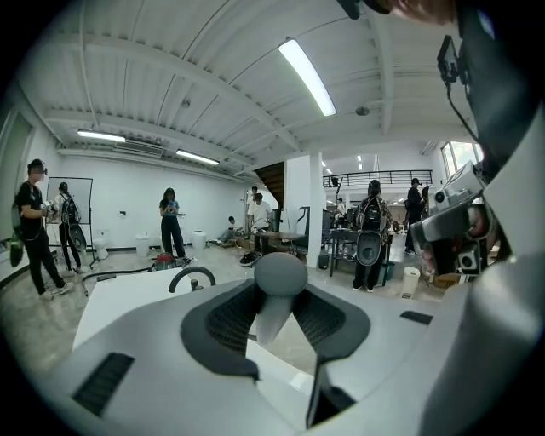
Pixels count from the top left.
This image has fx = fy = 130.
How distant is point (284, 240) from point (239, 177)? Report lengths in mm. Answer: 3263 millimetres.
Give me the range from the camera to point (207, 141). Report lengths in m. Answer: 2.862 metres.
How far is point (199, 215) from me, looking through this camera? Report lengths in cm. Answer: 436.6 centimetres.
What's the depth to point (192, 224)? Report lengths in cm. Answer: 414.1 centimetres.
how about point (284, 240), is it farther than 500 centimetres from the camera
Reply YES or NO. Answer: NO.
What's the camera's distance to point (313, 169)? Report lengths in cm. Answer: 280.4 centimetres.
